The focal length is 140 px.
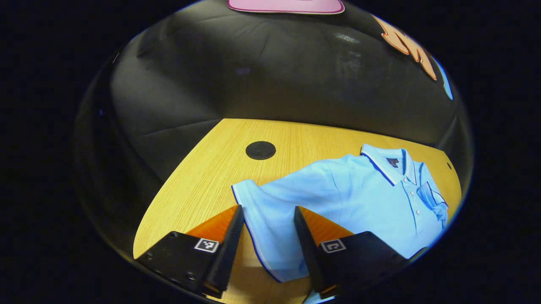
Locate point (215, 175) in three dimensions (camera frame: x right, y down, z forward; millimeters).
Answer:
(-82, 34, 185)

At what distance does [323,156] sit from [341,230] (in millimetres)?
164

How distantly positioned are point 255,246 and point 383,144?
1.230 ft

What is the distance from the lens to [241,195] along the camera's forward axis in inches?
6.13

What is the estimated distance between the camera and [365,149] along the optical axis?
0.774 feet

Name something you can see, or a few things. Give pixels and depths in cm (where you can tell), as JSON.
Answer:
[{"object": "black round cap", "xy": [260, 150], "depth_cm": 23.5}, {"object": "chest", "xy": [390, 204]}, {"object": "light blue polo shirt", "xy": [363, 198], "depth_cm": 15.0}, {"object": "wooden table", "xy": [203, 182], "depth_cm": 17.4}]

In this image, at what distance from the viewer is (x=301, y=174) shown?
0.192 metres

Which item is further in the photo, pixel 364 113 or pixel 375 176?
pixel 364 113

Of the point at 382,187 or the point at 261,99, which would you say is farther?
the point at 261,99

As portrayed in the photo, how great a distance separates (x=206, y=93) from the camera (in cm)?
27.8

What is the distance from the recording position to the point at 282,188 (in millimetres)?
172

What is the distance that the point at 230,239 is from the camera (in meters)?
0.082

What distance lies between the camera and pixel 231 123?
31.3cm

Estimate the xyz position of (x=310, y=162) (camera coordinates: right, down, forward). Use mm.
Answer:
(65, 14, 219)

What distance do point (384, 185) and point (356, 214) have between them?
0.091m

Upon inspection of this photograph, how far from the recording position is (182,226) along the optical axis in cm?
11.4

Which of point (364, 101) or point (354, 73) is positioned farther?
point (364, 101)

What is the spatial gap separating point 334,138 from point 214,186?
0.838 ft
